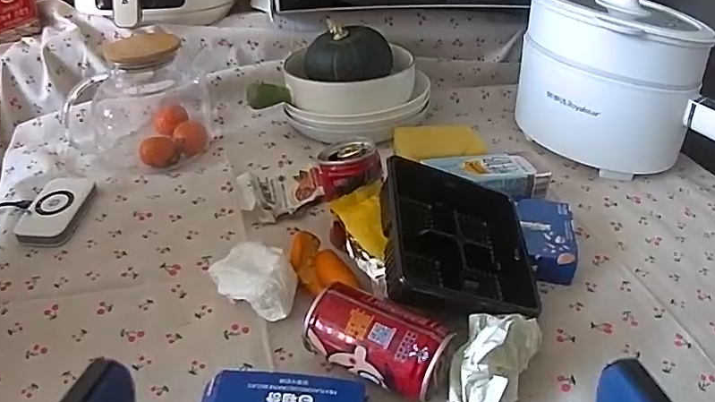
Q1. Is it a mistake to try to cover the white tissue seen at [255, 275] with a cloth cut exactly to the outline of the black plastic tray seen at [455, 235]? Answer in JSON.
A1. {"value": "no"}

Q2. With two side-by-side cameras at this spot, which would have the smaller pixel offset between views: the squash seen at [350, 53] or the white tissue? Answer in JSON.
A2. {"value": "the squash"}

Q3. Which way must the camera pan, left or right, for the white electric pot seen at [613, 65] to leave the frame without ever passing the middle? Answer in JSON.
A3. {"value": "left"}

